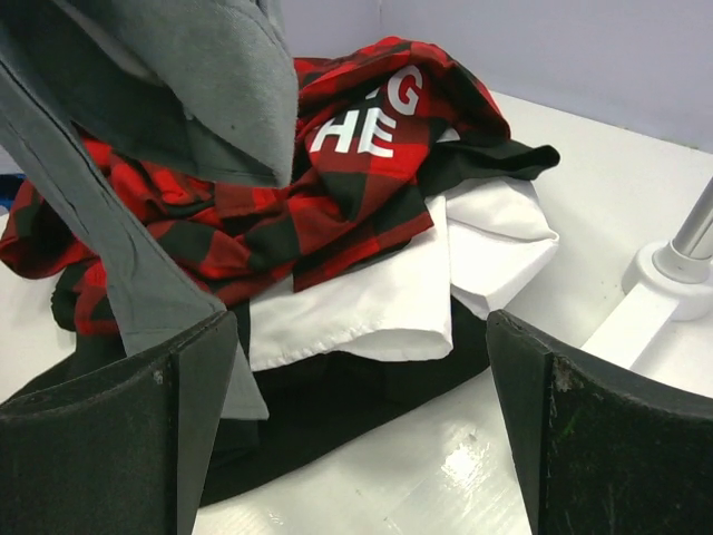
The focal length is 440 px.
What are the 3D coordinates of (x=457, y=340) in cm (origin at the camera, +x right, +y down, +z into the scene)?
(5.5, 3.9, 25.7)

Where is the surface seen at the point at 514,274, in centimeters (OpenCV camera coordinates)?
(8.5, 0.1, 24.8)

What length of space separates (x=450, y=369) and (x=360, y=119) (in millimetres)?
174

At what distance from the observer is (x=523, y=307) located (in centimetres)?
33.1

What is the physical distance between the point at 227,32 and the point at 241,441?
20.2 centimetres

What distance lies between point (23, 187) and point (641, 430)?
1.548ft

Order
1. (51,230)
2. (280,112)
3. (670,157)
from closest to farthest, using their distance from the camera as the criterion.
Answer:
(280,112) → (51,230) → (670,157)

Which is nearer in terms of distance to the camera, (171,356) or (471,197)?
(171,356)

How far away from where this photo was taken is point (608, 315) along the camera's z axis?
1.038 ft

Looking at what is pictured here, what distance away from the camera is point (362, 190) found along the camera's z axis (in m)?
0.268

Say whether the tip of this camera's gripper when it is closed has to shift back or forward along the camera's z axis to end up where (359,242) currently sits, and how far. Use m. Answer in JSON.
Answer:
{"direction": "forward", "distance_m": 0.123}

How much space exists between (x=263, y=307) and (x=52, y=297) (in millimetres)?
204

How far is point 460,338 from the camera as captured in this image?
0.846ft

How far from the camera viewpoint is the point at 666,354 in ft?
0.944

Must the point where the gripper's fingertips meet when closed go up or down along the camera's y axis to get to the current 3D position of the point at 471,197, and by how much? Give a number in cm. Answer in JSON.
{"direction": "up", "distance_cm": 6.6}

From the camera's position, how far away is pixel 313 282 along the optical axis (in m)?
0.276

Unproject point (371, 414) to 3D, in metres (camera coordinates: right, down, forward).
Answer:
(0.005, 0.086, 0.268)

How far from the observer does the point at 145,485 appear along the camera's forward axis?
88 millimetres

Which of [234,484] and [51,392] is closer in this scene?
[51,392]

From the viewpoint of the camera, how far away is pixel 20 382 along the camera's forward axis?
1.061 ft

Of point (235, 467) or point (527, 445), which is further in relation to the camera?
point (235, 467)

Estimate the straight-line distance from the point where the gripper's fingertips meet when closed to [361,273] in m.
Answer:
0.119

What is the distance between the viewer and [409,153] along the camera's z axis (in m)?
0.288

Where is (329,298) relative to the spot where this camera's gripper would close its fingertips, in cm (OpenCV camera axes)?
(-2.0, -0.1, 11.2)

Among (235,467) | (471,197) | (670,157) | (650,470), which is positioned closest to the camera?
(650,470)

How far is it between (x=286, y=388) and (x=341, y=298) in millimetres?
65

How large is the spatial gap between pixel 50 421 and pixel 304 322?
191mm
